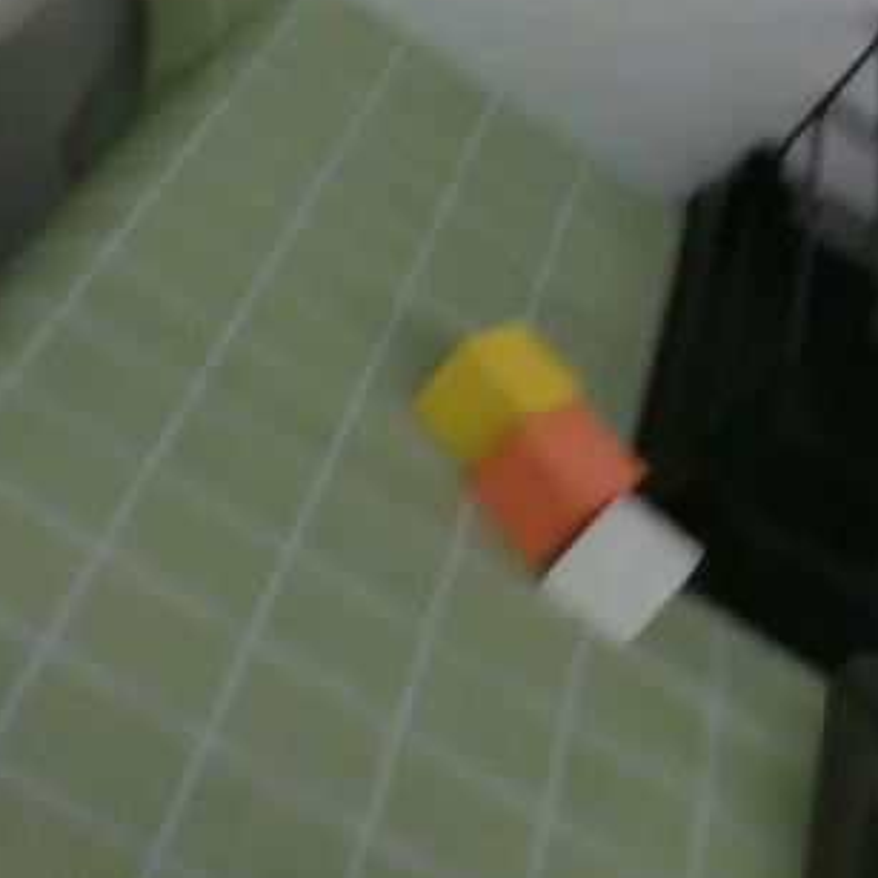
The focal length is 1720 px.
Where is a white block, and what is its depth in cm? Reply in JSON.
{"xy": [630, 561], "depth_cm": 54.8}
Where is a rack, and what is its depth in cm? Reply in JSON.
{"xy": [796, 370], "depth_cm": 61.9}
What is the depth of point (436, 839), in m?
0.464
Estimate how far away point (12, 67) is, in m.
0.856
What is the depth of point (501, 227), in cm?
72.0
